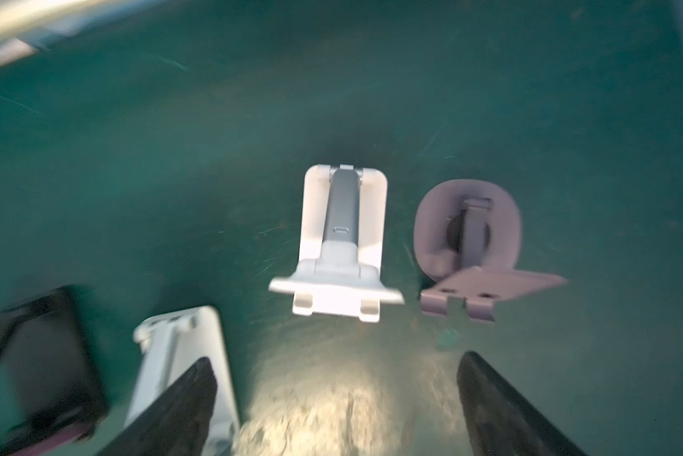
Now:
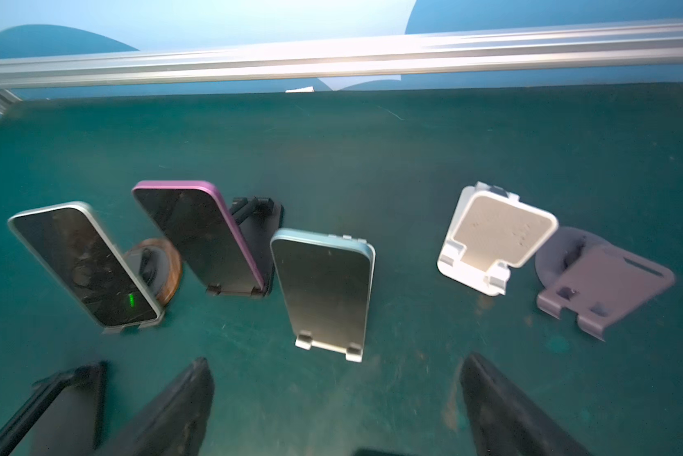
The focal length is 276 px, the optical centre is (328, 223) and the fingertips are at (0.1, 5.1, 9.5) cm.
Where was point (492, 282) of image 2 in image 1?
[363, 310]
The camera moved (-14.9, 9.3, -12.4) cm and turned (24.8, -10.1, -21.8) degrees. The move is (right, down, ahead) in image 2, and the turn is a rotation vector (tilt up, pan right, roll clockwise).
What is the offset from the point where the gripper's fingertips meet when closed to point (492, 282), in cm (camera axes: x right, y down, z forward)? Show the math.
In image 1: (363, 310)
Lens distortion: small
Without the rotation = (363, 310) rotated by (-24.8, 10.1, 21.8) degrees = (357, 499)
Disparity in y = 499 - 282 = 217 px
Pixels from centre = 499 - 223 = 276 px
Depth = (focal length * move down - pixels from centre * move ahead) / disparity = (276 * 9.3 - 276 * (-12.4)) / 217 = (2566.8 - (-3422.4)) / 217 = 5989.2 / 217 = 27.6 cm
Right of the camera ≈ 16.4 cm
Down from the camera ≈ 5.5 cm
From the fingertips = (right, down, depth) - fingertips = (16.4, 5.5, 27.6) - (0.1, 5.1, 9.5) = (16.3, 0.4, 18.1) cm
Between the fingers? no
